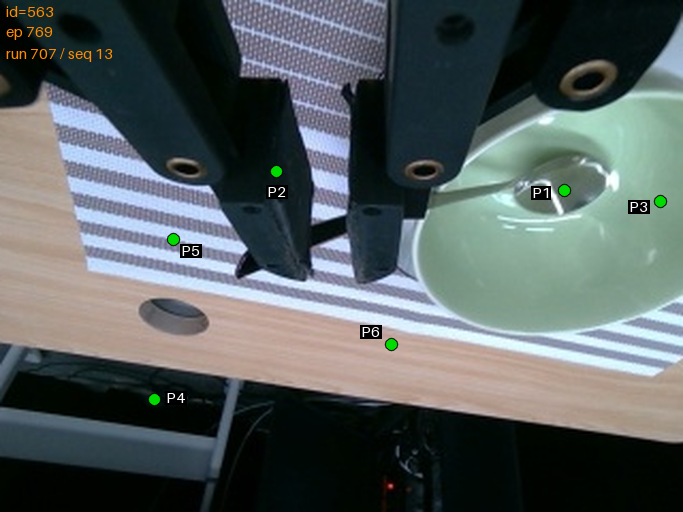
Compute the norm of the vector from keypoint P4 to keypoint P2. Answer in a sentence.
A string stretched from keypoint P4 to keypoint P2 would measure 214.7 cm.
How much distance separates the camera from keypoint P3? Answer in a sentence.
Relative to the camera, keypoint P3 sits at a depth of 18.6 cm.
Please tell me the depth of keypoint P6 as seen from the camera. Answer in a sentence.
Keypoint P6 lies at roughly 36.1 cm from the camera.
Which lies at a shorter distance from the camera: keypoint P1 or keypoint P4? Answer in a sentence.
Of keypoint P1 and keypoint P4, nearest the camera position is keypoint P1.
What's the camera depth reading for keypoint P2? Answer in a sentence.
The distance from the camera to keypoint P2 comes out to 7.9 cm.
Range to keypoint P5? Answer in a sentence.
The camera depth at keypoint P5 is 28.4 cm.
